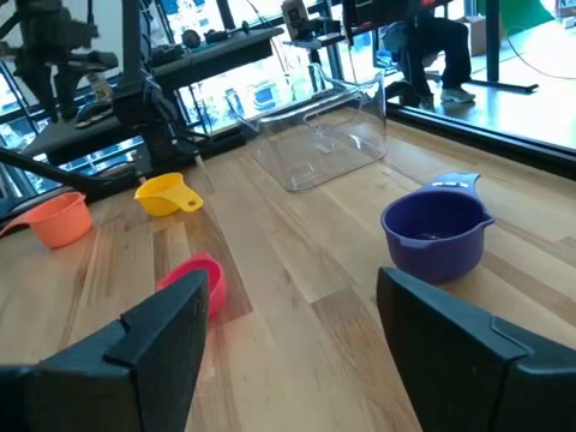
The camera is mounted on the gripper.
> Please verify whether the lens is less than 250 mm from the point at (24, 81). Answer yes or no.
no
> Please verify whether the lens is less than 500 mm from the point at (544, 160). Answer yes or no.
yes
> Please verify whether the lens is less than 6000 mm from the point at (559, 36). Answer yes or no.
yes
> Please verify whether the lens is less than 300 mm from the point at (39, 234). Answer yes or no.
no
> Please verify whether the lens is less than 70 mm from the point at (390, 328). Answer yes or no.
no
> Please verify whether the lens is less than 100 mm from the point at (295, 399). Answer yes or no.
no
